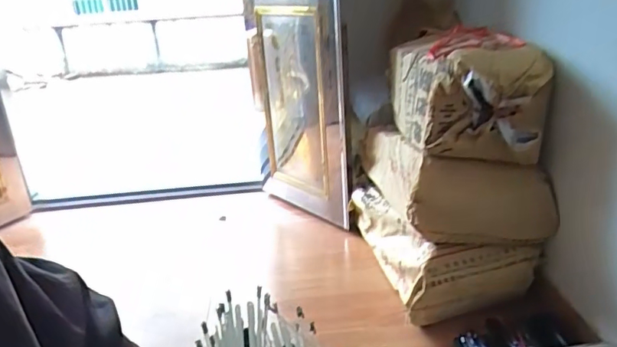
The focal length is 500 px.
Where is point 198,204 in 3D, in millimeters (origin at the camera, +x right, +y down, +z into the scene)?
(-629, 175, 2877)

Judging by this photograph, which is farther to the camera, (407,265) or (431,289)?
(407,265)

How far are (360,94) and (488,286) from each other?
1242mm

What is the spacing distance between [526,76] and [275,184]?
1626 millimetres

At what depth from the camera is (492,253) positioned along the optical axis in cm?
154.4

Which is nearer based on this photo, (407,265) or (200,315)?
(407,265)

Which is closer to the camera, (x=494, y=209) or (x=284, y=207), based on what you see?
(x=494, y=209)

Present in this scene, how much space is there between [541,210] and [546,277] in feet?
1.057

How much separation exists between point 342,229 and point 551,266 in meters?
0.922

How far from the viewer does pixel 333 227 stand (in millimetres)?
2314

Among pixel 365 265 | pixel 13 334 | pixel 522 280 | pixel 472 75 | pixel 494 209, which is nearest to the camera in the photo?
pixel 13 334

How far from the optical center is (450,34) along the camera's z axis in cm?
149.2

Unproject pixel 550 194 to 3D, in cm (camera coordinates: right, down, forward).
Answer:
(67.1, 5.9, 141.1)

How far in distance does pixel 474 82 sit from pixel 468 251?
535 millimetres

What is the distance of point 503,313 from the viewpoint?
1.623 metres

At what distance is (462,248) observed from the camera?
1.534 meters

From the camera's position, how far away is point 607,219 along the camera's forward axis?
1589 millimetres

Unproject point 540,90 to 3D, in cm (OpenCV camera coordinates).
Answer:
(62.2, -22.4, 136.7)

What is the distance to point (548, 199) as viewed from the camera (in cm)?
140.3

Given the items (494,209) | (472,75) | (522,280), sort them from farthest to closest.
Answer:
(522,280), (494,209), (472,75)

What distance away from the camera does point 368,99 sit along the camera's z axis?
99.14 inches

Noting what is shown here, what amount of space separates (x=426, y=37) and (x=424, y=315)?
2.890 feet

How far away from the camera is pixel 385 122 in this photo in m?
2.010
